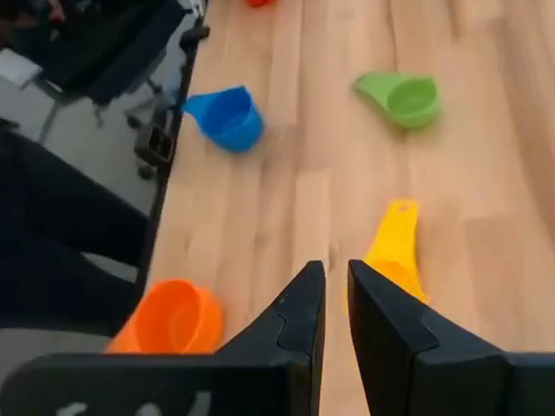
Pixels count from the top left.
Operator: Is a rightward sweep from the image centre the one that risks meeting the yellow cup at pixel (396, 247)?
Robot: yes
Operator: If I tell a helper to swap the orange cup at pixel (169, 318) with the green cup at pixel (401, 98), in which direction would they carry the orange cup at pixel (169, 318) across the image, right or left?
Robot: right
Operator: Suppose a pointer is wrongly resting on the yellow cup at pixel (396, 247) instead of the orange cup at pixel (169, 318). To fix it, should it slide left or right in the picture?
Robot: left
Operator: In the camera image, with column numbers increasing leftward, does the green cup at pixel (401, 98) have a larger or smaller column number than the gripper?
Robot: smaller
